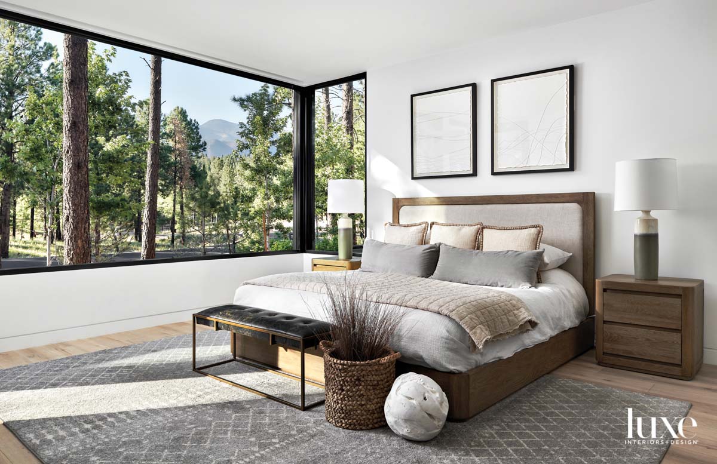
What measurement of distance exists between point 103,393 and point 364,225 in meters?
3.35

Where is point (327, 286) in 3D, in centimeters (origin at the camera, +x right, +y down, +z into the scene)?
(-18, 32, 295)

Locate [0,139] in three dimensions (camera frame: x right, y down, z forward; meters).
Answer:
(-2.89, -0.75, 4.05)

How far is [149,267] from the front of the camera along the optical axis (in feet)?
16.0

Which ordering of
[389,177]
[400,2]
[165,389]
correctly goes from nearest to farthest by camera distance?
[165,389] → [400,2] → [389,177]

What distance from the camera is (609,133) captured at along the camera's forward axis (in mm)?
3998

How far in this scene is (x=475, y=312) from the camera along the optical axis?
2.69 m

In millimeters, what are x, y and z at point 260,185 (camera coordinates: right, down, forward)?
(-1169, -558, 6008)

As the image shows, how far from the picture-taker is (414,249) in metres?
4.12

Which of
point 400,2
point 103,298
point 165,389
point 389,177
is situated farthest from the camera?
point 389,177

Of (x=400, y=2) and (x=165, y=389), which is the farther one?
(x=400, y=2)

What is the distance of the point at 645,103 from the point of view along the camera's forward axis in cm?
382

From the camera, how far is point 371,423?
2459mm

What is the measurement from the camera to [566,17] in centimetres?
408

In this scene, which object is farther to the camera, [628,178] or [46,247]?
[46,247]

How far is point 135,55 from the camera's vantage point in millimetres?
4898

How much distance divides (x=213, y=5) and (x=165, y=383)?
110 inches

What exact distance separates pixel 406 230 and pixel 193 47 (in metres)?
2.72

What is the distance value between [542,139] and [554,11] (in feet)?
3.31

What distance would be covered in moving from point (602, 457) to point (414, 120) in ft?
12.2

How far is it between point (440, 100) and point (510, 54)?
2.57ft

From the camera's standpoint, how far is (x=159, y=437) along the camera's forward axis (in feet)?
7.84

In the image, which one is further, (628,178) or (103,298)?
(103,298)
